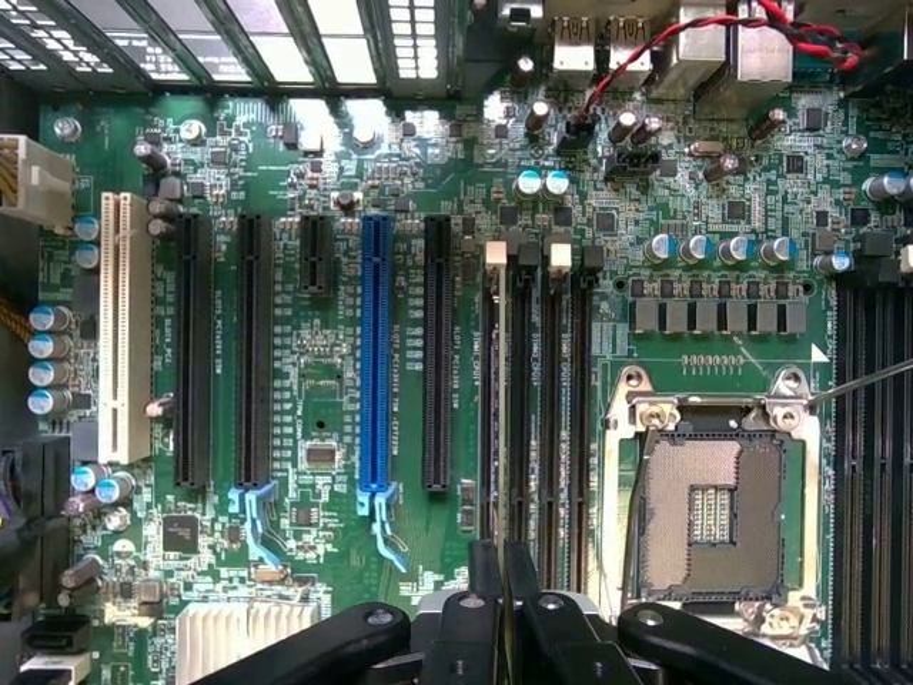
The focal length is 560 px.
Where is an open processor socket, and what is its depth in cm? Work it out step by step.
Pixel: (708, 514)
Opposite edges: (602, 504), (818, 506)
Size in pixels = √((818 - 602)² + (506 - 504)²) = 216 px
Physical size ≈ 7.8 cm
Distance from the camera = focal length × physical size / size in pixels = 560 × 7.8 / 216 = 20.2 cm
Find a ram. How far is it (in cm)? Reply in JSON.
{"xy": [495, 413], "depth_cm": 19.3}
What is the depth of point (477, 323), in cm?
19.4
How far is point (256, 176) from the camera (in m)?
0.192
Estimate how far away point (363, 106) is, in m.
0.193
